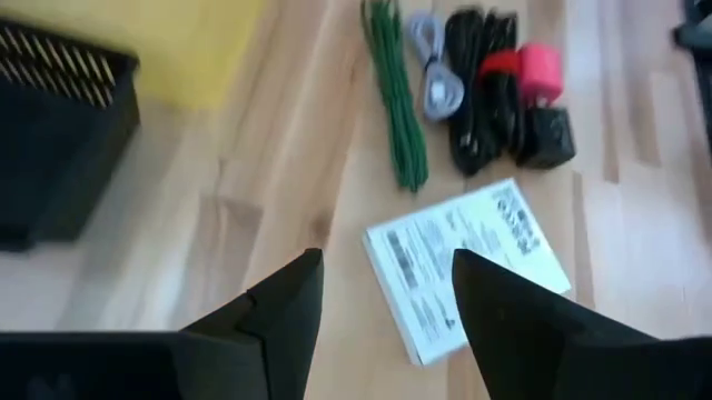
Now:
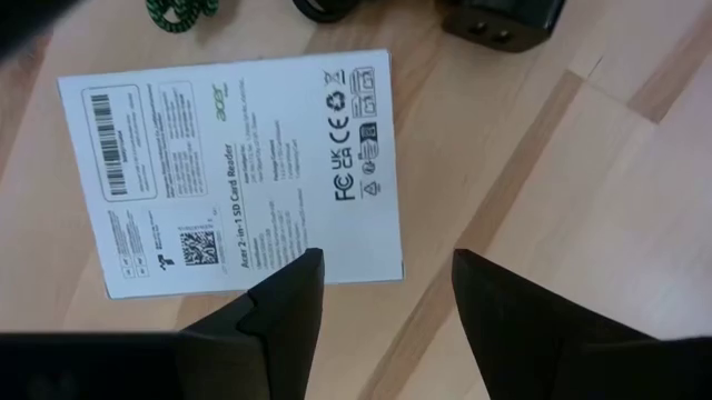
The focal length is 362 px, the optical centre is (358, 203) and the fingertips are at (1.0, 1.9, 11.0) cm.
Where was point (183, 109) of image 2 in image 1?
[434, 229]
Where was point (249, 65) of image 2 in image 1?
[458, 198]
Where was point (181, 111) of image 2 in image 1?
[434, 230]
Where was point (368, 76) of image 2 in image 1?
[510, 189]
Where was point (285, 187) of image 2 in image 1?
[498, 255]
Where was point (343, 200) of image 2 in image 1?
[526, 253]
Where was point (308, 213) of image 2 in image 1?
[514, 266]
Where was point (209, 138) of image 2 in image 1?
[451, 240]
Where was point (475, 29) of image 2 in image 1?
[540, 162]
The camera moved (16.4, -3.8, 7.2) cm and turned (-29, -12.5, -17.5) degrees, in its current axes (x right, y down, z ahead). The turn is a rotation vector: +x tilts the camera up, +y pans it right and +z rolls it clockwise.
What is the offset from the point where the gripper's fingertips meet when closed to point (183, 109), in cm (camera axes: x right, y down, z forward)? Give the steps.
Same point in image 1: (434, 229)
Lens distortion: small
Without the rotation = (434, 229) rotated by (29, 12.5, 17.5) degrees = (550, 73)
Shift in x = 550 - 183 = 367 px
Pixels from centre = 550 - 358 = 192 px
Depth = (focal length * move right - pixels from centre * move ahead) / shift = (362 * 16.4 - 192 * 7.2) / 367 = (5936.8 - 1382.4) / 367 = 4554.4 / 367 = 12.4 cm
Right of the camera = (x - centre x) * depth / focal length = (183 - 358) * 12.4 / 362 = -6.0 cm
Down from the camera = (y - centre y) * depth / focal length = (109 - 203) * 12.4 / 362 = -3.2 cm
From the fingertips = (right, down, depth) - fingertips = (-6.0, -3.2, 12.4) - (1.0, 1.9, 11.0) = (-7.0, -5.1, 1.4) cm
Between the fingers? no
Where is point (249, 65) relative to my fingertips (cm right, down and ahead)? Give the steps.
Same point in image 1: (458, 198)
Lens distortion: small
Without the rotation = (458, 198) rotated by (29, 12.5, 17.5) degrees = (599, 43)
Shift in x = 599 - 249 = 350 px
Pixels from centre = 599 - 358 = 241 px
Depth = (focal length * move right - pixels from centre * move ahead) / shift = (362 * 16.4 - 241 * 7.2) / 350 = (5936.8 - 1735.2) / 350 = 4201.6 / 350 = 12.0 cm
Right of the camera = (x - centre x) * depth / focal length = (249 - 358) * 12.0 / 362 = -3.6 cm
Down from the camera = (y - centre y) * depth / focal length = (65 - 203) * 12.0 / 362 = -4.6 cm
From the fingertips = (right, down, depth) - fingertips = (-3.6, -4.6, 12.0) - (1.0, 1.9, 11.0) = (-4.6, -6.5, 1.0) cm
Between the fingers? no
